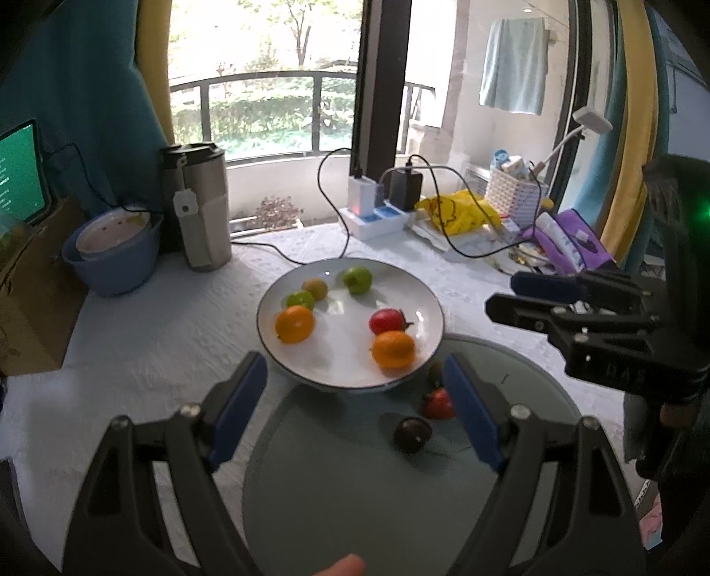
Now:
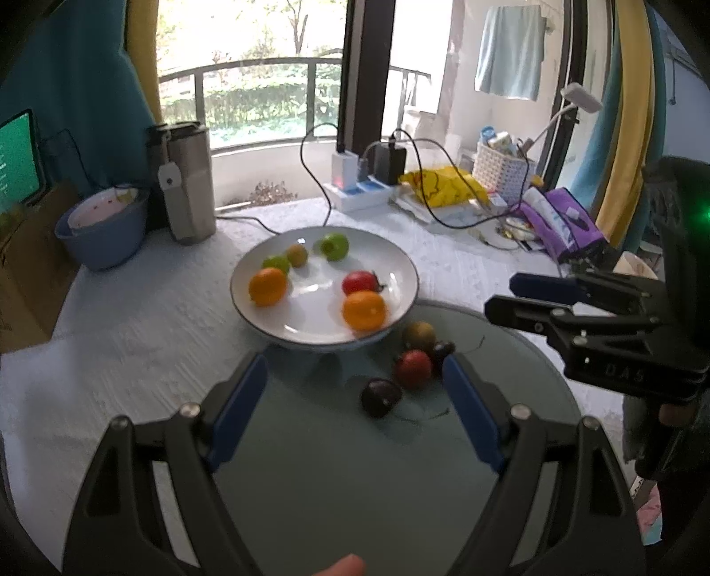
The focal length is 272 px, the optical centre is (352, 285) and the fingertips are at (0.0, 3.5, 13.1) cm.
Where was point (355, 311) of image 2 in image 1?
[384, 351]
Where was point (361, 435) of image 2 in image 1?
[395, 470]
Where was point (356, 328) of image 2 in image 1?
[386, 369]
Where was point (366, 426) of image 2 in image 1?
[399, 461]
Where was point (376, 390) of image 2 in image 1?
[408, 428]
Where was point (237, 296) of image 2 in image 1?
[264, 333]
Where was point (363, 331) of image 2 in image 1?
[393, 371]
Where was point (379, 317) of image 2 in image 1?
[408, 357]
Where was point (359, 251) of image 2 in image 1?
[381, 284]
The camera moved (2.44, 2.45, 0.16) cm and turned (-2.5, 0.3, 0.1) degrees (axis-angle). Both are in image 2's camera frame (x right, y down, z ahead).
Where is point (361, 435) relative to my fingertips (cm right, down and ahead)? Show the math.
In image 1: (395, 470)
Lens distortion: too large to triangulate
Depth ≈ 17.0 cm
Right of the camera ≈ 0.6 cm
Down from the camera ≈ 10.5 cm
From the fingertips = (right, down, depth) − fingertips = (0.6, 10.5, 17.0) − (0.0, 3.5, 13.1) = (0.6, 7.0, 3.9) cm
Would the fingertips close on that exact spot? no
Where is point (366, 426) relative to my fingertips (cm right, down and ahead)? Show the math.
In image 1: (399, 461)
Lens distortion: too large to triangulate
Depth ≈ 17.5 cm
Right of the camera ≈ 1.0 cm
Down from the camera ≈ 10.0 cm
From the fingertips = (right, down, depth) − fingertips = (1.0, 10.0, 17.5) − (0.0, 3.5, 13.1) = (1.0, 6.5, 4.4) cm
Would the fingertips close on that exact spot? no
